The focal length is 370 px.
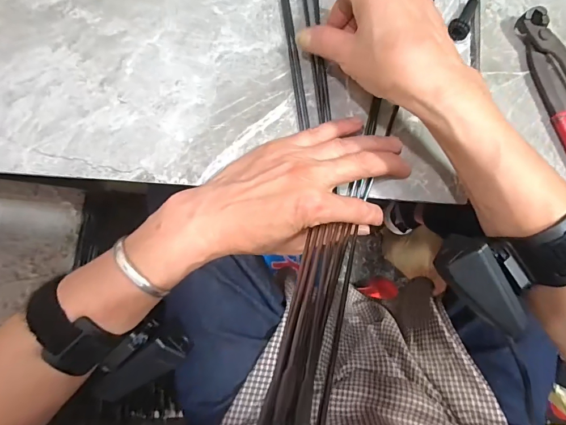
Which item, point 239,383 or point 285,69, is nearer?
point 285,69

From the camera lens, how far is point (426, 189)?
0.291 metres

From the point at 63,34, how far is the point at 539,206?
1.258ft

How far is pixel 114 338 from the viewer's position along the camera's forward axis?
0.917ft

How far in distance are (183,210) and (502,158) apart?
21.2cm

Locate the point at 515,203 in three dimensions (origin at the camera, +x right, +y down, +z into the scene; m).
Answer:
(0.142, -0.006, 0.207)

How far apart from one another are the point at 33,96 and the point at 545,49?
426 millimetres

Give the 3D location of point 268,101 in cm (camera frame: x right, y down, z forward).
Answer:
(-1.1, -9.5, 30.5)

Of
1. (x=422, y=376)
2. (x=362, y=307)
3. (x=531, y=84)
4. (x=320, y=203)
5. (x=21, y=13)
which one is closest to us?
(x=320, y=203)

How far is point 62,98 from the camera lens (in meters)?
0.317

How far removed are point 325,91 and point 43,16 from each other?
24.4 cm

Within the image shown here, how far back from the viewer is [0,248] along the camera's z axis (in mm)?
737

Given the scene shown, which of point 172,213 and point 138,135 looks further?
point 138,135

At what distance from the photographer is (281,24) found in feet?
1.002

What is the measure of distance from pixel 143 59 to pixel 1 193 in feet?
1.791

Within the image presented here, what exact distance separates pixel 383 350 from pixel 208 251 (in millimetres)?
311

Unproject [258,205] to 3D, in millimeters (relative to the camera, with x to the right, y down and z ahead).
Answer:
(-15, -6, 257)

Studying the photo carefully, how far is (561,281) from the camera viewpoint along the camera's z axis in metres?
0.205

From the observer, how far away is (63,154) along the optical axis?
31.6 cm

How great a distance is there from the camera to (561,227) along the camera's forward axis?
7.83 inches

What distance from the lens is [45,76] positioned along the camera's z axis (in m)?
0.319

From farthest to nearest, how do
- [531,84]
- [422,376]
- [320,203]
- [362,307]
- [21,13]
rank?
[362,307]
[422,376]
[21,13]
[531,84]
[320,203]
